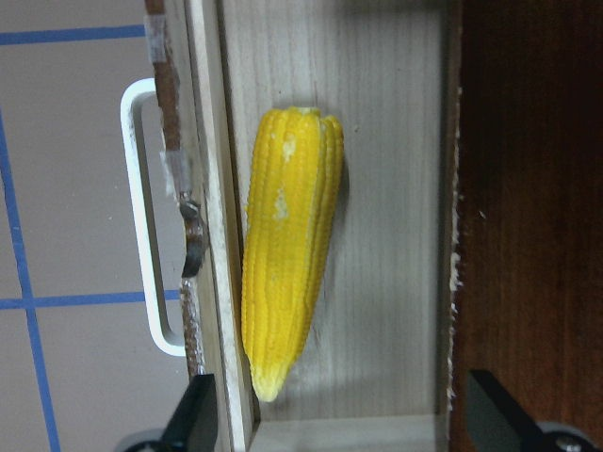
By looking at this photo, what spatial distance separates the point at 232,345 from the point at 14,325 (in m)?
0.292

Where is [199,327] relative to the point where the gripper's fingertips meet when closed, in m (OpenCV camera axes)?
(-0.069, -0.004, 0.074)

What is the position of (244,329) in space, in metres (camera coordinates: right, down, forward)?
(-0.037, 0.063, 0.274)

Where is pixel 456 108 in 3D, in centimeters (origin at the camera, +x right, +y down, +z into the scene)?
(6.8, -5.3, 19.4)

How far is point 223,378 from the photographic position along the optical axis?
266 mm

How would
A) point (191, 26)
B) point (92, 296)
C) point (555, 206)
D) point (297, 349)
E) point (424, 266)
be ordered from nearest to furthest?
point (555, 206) → point (191, 26) → point (297, 349) → point (424, 266) → point (92, 296)

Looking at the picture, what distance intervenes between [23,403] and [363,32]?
47.5cm

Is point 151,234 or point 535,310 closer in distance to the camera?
point 535,310

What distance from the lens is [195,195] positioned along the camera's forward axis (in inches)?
9.13

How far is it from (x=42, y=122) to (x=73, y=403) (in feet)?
0.918

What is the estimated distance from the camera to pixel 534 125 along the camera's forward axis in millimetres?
195

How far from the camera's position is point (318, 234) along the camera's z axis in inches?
10.09

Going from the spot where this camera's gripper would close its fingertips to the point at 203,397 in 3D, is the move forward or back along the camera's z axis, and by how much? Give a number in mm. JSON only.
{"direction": "back", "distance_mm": 30}

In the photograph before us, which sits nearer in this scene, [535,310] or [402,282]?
[535,310]

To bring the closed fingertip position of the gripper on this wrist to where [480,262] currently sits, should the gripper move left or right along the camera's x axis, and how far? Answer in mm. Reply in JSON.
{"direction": "right", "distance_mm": 71}

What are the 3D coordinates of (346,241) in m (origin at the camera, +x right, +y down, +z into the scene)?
(0.029, 0.010, 0.302)

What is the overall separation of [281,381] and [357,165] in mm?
150

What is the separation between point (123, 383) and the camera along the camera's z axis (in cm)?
44.2

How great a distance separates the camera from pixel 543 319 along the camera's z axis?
0.212 m

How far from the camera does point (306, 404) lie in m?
0.329

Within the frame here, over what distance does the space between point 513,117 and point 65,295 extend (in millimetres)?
415

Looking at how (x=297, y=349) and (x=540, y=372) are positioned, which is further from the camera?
(x=297, y=349)

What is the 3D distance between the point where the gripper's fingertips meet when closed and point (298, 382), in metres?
0.176

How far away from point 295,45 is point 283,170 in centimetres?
8.8

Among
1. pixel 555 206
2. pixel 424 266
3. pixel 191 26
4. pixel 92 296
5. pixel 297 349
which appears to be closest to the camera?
pixel 555 206

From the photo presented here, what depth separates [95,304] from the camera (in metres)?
0.427

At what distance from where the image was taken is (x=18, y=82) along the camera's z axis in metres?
0.387
